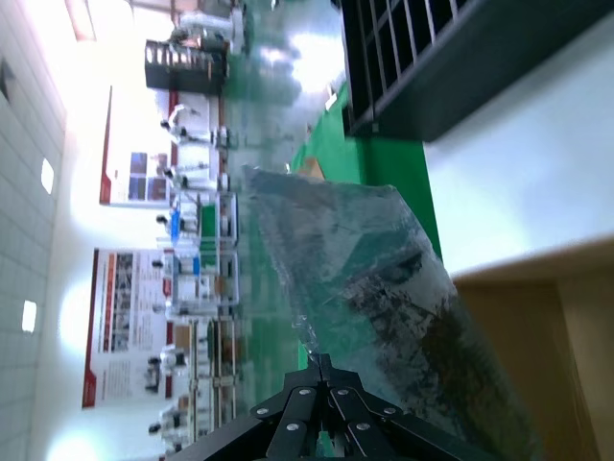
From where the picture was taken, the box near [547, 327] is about 0.41 m away.
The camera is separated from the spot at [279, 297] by 4.26 m.
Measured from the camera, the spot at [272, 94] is 4.68 m away.
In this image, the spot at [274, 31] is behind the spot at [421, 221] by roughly 3.70 m.
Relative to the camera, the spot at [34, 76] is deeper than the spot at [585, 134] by 5.51 m.
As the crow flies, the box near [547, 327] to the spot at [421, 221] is 0.55 m.
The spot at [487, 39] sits 0.41 m from the camera.
